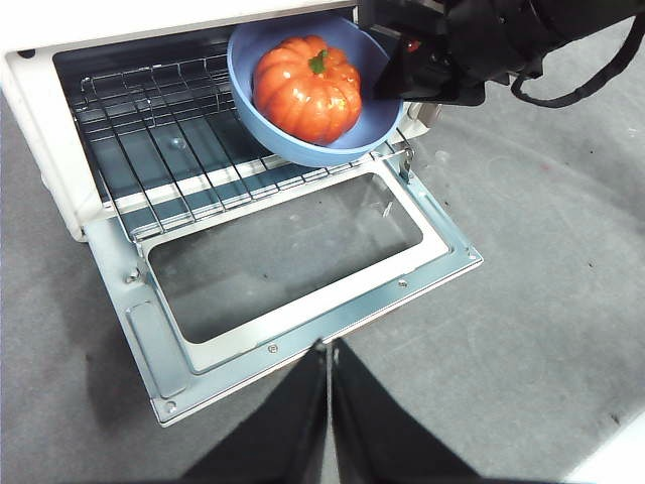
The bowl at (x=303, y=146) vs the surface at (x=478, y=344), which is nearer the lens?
bowl at (x=303, y=146)
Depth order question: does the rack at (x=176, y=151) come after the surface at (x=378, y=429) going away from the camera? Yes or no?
Yes.
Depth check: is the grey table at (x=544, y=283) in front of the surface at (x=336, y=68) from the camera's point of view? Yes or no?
No.
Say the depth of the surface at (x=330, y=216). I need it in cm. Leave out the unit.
45
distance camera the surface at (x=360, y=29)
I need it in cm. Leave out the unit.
37
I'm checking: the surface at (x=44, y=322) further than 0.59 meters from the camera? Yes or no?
No.
